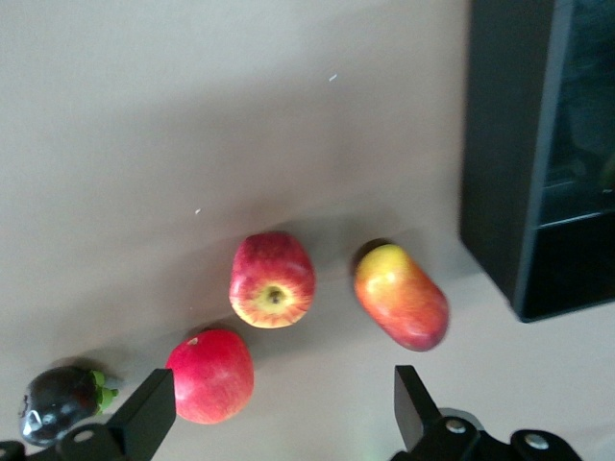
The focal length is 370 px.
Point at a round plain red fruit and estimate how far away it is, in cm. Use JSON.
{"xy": [210, 375], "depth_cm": 30.0}
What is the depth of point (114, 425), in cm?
11.3
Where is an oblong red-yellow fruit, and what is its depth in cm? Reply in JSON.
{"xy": [402, 296], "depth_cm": 30.1}
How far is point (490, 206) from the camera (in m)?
0.281
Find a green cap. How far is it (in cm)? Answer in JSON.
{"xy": [104, 396], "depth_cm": 33.9}
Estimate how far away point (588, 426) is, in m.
0.545
